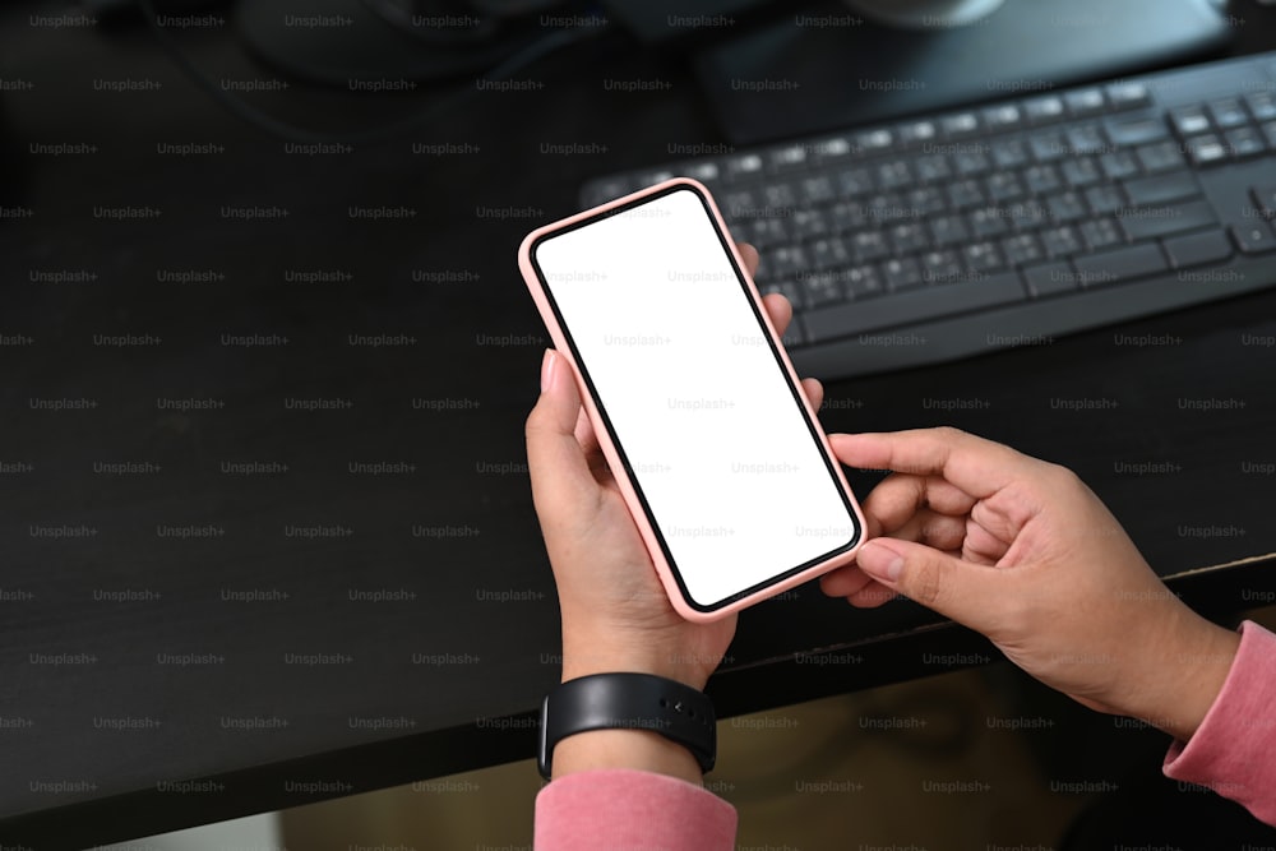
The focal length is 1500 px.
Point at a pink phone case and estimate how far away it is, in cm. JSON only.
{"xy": [610, 445], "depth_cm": 54.1}
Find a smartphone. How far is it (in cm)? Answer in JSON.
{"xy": [690, 399], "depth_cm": 55.2}
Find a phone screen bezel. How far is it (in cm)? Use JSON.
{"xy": [777, 362], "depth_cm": 55.9}
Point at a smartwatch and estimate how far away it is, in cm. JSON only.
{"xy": [628, 713], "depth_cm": 51.7}
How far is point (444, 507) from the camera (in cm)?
58.5
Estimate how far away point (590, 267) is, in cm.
55.9
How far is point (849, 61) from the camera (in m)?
0.681
